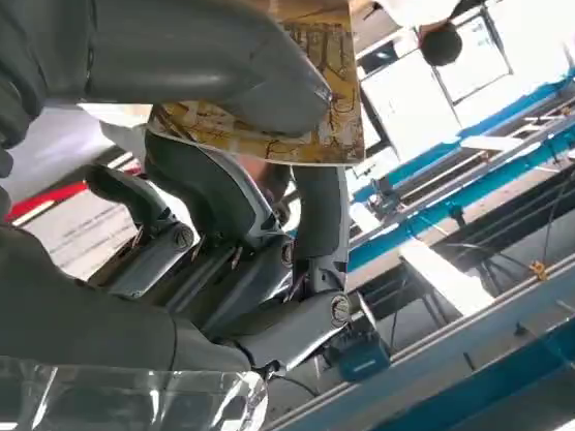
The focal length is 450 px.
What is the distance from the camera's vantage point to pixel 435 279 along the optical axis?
306.3 centimetres

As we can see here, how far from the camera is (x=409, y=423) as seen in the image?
6.723ft

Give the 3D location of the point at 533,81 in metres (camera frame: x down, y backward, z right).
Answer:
(-1.888, -6.046, 3.446)

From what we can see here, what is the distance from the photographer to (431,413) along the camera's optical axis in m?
2.041

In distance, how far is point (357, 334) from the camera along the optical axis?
223.8 cm

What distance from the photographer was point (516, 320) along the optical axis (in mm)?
2281

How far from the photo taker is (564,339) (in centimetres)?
208.9

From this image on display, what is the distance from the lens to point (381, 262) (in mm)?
4606

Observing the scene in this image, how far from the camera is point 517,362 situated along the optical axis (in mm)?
2028

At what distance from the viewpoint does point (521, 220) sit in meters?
3.453
